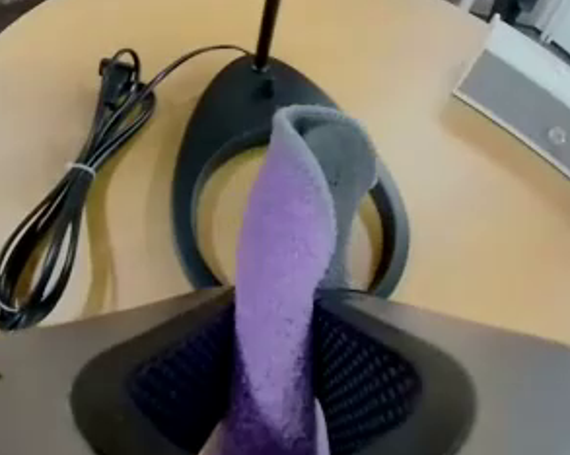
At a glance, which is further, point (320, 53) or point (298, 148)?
point (320, 53)

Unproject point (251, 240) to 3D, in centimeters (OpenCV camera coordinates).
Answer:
(-1.1, 0.4, 10.0)

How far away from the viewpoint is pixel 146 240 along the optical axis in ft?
0.486

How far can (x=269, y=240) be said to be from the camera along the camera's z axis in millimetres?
97

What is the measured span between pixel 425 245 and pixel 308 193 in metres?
0.134

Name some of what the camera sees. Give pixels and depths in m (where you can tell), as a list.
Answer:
- base ring [207, 140]
- cloth [279, 292]: 0.095 m

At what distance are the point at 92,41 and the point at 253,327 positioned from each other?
292mm

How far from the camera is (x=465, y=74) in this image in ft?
0.894

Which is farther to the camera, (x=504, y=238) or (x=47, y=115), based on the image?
(x=504, y=238)

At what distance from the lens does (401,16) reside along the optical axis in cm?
40.2

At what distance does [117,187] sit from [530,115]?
396 mm

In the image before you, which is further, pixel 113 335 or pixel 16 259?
pixel 16 259

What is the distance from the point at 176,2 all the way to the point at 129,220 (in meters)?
0.302

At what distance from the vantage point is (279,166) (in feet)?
0.324

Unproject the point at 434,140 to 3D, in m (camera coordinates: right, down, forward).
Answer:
(0.142, -0.075, 0.250)

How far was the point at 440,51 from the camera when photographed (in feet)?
1.178

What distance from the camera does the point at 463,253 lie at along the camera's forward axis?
199 mm

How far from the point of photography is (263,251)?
0.320 feet
